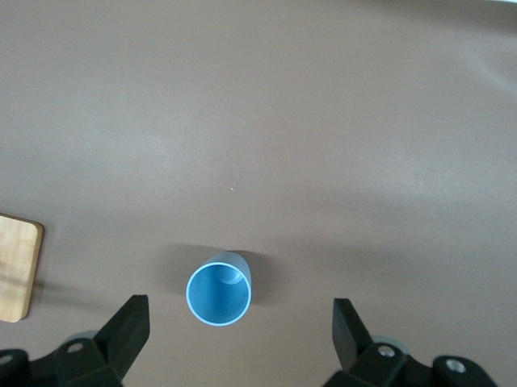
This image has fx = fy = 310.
| the light-blue cup @ (x=220, y=285) side relative to gripper (left/right) | Left. |
| fingertips to the light-blue cup @ (x=220, y=285) along approach axis | 11.8 inches. |
